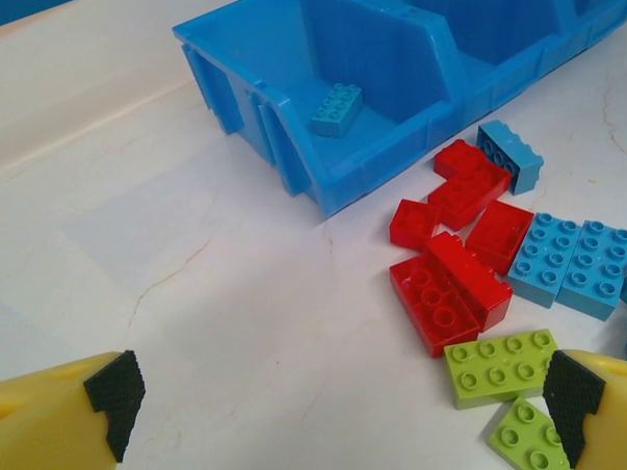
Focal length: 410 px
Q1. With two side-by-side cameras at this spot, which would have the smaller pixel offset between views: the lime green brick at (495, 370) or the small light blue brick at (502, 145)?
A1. the small light blue brick

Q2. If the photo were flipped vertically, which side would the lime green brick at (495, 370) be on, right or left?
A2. right

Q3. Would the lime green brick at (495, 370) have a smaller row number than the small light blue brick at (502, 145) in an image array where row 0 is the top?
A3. no

